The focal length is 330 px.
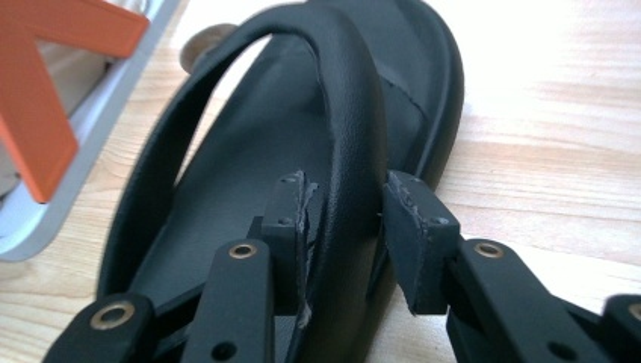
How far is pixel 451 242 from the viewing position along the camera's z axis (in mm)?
71

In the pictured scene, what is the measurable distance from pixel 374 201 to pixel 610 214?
0.109 meters

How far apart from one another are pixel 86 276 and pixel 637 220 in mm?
251

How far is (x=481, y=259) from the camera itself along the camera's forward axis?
0.217ft

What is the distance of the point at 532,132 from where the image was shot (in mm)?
154

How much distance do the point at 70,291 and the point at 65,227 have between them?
3.9 cm

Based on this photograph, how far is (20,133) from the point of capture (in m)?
0.162

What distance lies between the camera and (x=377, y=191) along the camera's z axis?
0.314 feet

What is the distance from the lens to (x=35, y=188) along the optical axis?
172 mm

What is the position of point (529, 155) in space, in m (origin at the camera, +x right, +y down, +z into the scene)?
(0.096, -0.012, 0.149)

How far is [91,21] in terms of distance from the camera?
19.3cm

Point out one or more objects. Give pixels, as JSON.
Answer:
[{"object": "strap", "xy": [348, 152]}]

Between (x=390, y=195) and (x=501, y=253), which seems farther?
(x=390, y=195)

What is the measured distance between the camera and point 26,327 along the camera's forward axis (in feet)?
0.532

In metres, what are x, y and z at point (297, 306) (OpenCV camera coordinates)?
(-0.005, 0.029, 0.077)

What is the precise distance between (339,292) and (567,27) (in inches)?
7.53

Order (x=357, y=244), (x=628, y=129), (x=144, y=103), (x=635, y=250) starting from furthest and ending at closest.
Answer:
(x=144, y=103) > (x=628, y=129) > (x=635, y=250) > (x=357, y=244)

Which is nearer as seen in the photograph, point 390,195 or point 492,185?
point 390,195
